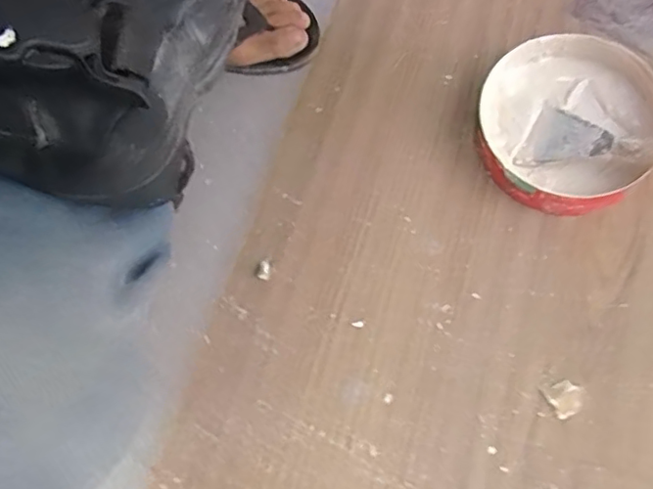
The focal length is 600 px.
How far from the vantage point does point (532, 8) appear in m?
0.65

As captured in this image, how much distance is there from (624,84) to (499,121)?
0.13 metres

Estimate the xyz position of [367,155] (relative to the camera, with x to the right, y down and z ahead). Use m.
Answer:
(0.045, -0.093, 0.614)

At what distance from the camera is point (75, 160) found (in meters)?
0.21

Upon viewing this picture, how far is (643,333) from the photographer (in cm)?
50.5

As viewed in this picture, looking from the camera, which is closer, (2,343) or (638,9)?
(2,343)

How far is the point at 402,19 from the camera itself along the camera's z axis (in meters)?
0.66

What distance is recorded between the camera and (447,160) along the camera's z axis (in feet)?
1.96

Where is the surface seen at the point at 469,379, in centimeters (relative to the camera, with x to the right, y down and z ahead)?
(12.8, 11.9, 51.7)

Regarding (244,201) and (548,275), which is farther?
(244,201)

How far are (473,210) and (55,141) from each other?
0.43 metres

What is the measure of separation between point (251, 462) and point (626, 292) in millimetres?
366

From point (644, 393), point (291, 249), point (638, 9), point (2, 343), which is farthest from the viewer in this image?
point (291, 249)

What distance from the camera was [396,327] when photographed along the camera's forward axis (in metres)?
0.54

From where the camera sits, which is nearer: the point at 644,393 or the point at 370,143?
the point at 644,393

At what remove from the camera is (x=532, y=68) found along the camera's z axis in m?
0.60

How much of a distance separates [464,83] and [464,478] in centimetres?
39.1

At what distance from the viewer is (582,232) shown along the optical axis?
21.42 inches

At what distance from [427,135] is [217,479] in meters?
0.38

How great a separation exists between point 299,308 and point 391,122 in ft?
0.71

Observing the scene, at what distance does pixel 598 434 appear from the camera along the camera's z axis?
48.7 centimetres

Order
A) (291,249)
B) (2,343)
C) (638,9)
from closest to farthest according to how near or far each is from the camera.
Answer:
(2,343) < (638,9) < (291,249)

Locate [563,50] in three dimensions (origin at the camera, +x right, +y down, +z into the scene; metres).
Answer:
(0.242, -0.198, 0.579)
